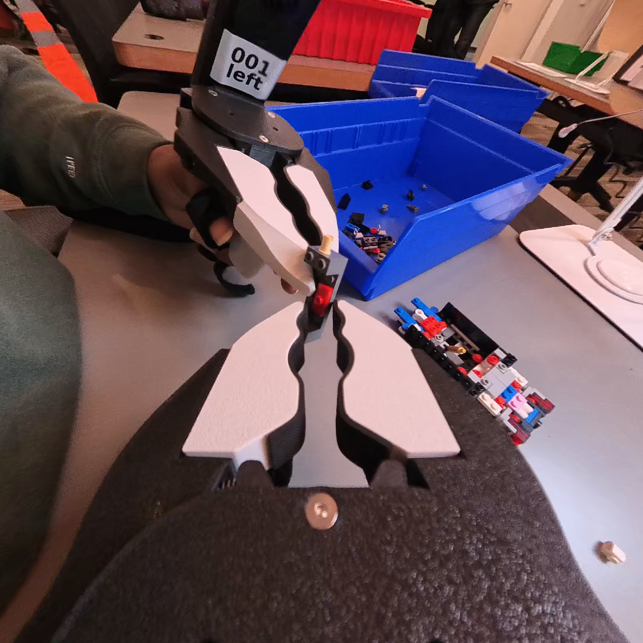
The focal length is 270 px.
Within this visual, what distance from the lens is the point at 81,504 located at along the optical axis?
0.149 meters

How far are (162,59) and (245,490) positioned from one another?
0.734 m

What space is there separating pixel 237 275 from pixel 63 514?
200mm

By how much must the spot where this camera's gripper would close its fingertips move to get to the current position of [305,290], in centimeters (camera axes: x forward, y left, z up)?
(-0.8, 0.8, 0.8)

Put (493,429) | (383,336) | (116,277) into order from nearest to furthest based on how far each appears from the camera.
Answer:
(493,429) < (383,336) < (116,277)

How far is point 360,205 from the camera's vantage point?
377 millimetres

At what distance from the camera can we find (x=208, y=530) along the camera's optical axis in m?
0.047

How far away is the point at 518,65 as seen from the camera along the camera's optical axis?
5.001 feet

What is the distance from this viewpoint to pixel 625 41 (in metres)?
1.300

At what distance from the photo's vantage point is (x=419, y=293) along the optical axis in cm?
28.9

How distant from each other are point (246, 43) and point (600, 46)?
2.319 m

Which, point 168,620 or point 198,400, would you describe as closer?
point 168,620

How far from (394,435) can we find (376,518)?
0.070ft

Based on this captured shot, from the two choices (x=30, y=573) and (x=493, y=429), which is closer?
(x=493, y=429)

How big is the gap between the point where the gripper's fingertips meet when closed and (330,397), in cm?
9.1

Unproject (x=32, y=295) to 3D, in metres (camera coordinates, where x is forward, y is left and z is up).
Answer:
(0.178, 0.191, 0.017)

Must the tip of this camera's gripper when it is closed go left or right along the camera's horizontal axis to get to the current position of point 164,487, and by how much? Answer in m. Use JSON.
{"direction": "left", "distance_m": 0.033}

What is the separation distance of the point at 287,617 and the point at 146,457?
44 mm

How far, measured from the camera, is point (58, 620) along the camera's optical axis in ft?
0.133

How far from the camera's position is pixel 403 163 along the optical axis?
1.447 feet

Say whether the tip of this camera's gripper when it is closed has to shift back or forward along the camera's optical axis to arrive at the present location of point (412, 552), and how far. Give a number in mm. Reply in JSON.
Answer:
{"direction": "back", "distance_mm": 100}

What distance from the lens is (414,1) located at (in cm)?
274.1

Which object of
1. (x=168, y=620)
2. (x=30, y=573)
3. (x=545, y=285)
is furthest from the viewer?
(x=545, y=285)

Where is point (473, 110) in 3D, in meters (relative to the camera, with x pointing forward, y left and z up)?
(0.519, -0.292, 0.406)

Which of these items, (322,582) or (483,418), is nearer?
(322,582)

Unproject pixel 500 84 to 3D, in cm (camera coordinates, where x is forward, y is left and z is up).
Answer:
(61.3, -40.7, 53.8)

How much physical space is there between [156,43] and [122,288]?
56.2cm
